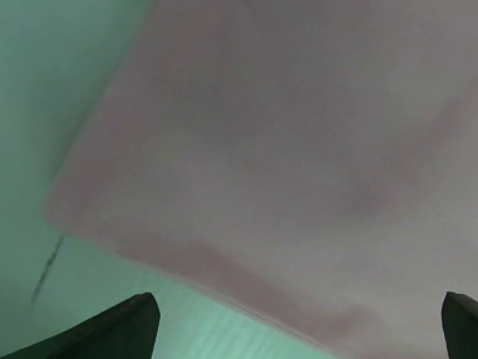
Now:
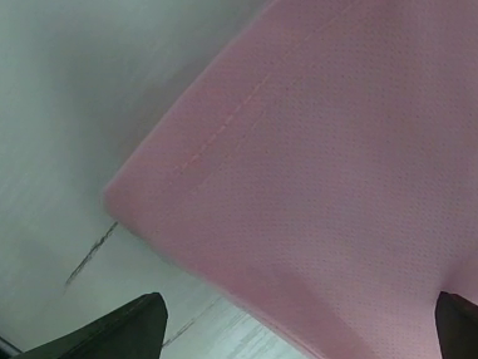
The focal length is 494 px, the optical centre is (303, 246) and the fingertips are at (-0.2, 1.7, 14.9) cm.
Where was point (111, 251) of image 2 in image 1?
[64, 262]
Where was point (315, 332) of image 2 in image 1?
[238, 289]
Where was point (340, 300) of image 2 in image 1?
[252, 260]
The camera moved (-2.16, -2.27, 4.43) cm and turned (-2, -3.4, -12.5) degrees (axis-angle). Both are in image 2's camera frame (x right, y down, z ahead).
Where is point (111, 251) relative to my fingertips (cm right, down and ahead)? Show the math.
In image 1: (64, 262)
Lens distortion: small
Corrected for the turn = (64, 262) rotated by (2, 3.4, 12.5) degrees = (103, 197)
Shift in y = 197 - 251 = -54 px
Pixels from centre = 197 - 246 = -49 px
Depth = (focal length * move down - pixels from centre * move ahead) / shift = (494 * (-2.27) - (-49) * 4.43) / (-54) = (-1121.38 - (-217.07)) / (-54) = -904.31 / (-54) = 16.7 cm
Right of the camera = (x - centre x) * depth / focal length = (111 - 303) * 16.7 / 494 = -6.5 cm
Down from the camera = (y - centre y) * depth / focal length = (251 - 246) * 16.7 / 494 = 0.2 cm
Offset = (right, down, depth) - fingertips = (-6.5, 0.2, 16.7) - (-0.2, 1.7, 14.9) = (-6.3, -1.5, 1.8) cm
Between the fingers? no
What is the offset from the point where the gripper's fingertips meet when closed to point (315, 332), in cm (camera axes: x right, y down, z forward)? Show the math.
In image 1: (238, 289)
Lens distortion: small
Corrected for the turn = (238, 289) rotated by (2, 3.4, 12.5) degrees = (262, 260)
Shift in y = 260 - 332 = -72 px
Pixels from centre = 260 - 246 = 14 px
Depth = (focal length * move down - pixels from centre * move ahead) / shift = (494 * (-2.27) - 14 * 4.43) / (-72) = (-1121.38 - 62.02) / (-72) = -1183.4 / (-72) = 16.4 cm
Right of the camera = (x - centre x) * depth / focal length = (315 - 303) * 16.4 / 494 = 0.4 cm
Down from the camera = (y - centre y) * depth / focal length = (332 - 246) * 16.4 / 494 = 2.9 cm
Offset = (right, down, depth) - fingertips = (0.4, 2.9, 16.4) - (-0.2, 1.7, 14.9) = (0.6, 1.2, 1.5) cm
Between the fingers? no
